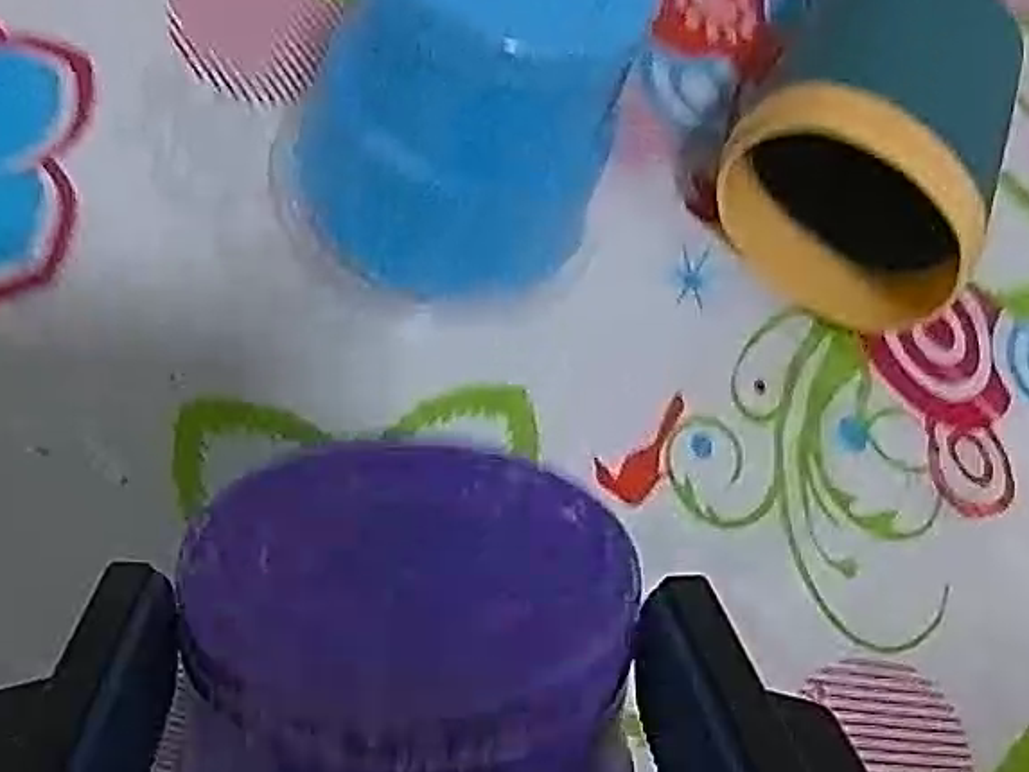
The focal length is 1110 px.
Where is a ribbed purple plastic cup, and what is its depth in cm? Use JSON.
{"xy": [491, 643], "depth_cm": 10.5}
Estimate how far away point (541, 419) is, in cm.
23.5
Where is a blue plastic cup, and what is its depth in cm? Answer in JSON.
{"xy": [460, 110], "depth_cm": 19.5}
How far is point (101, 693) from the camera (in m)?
0.090
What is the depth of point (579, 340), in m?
0.247
